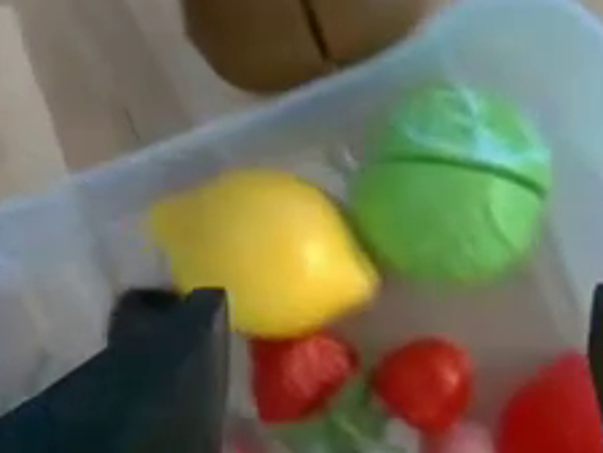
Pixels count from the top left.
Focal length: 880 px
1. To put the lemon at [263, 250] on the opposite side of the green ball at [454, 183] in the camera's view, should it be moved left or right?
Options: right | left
right
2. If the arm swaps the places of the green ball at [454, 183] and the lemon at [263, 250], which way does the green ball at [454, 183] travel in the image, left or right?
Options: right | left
left
